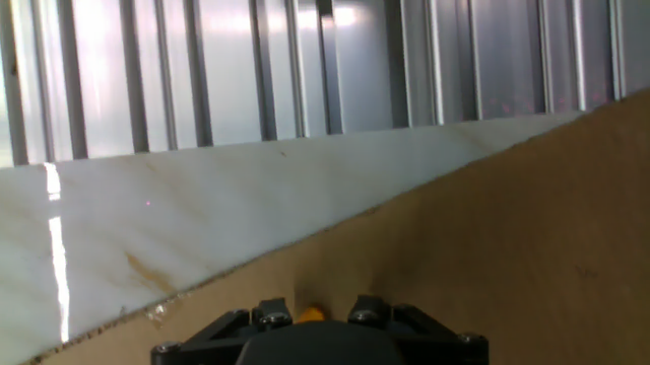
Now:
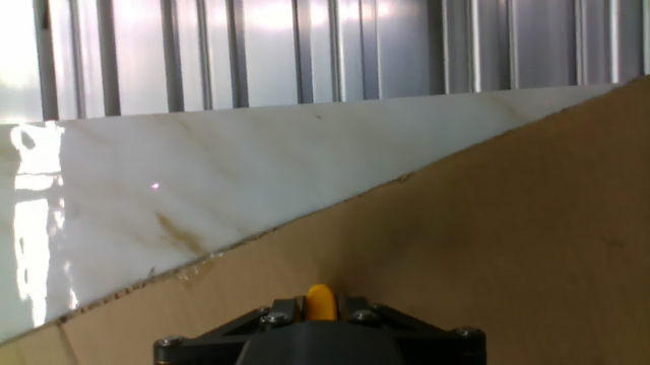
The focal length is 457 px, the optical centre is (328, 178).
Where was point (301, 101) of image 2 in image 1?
[265, 136]
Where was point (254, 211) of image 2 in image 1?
[222, 249]
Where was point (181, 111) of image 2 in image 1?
[146, 151]
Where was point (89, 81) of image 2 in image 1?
[57, 124]
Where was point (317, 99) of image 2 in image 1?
[281, 133]
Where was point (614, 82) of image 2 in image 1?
[581, 109]
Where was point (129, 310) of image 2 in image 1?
[101, 350]
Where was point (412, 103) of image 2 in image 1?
[376, 137]
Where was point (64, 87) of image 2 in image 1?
[32, 130]
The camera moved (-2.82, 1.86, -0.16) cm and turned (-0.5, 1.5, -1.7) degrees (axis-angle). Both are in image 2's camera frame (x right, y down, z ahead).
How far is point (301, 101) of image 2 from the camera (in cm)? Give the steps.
Same point in image 1: (265, 136)
Lens distortion: small
With the camera's turn undone = (265, 136) rotated by (0.5, -1.5, 1.7) degrees = (254, 130)
Disparity in x = 254 - 301 = -47 px
Pixels from centre = 254 - 328 = -74 px
Depth = (focal length * move right - pixels from centre * move ahead) / disparity = (457 * (-2.82) - (-74) * (-0.16)) / (-47) = (-1288.74 - 11.84) / (-47) = -1300.58 / (-47) = 27.7 cm
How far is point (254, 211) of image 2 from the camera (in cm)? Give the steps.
Same point in image 1: (222, 249)
Lens distortion: small
With the camera's turn undone = (222, 249) rotated by (0.5, -1.5, 1.7) degrees = (207, 242)
Disparity in x = 207 - 254 = -47 px
Pixels from centre = 207 - 328 = -121 px
Depth = (focal length * move right - pixels from centre * move ahead) / disparity = (457 * (-2.82) - (-121) * (-0.16)) / (-47) = (-1288.74 - 19.36) / (-47) = -1308.1 / (-47) = 27.8 cm
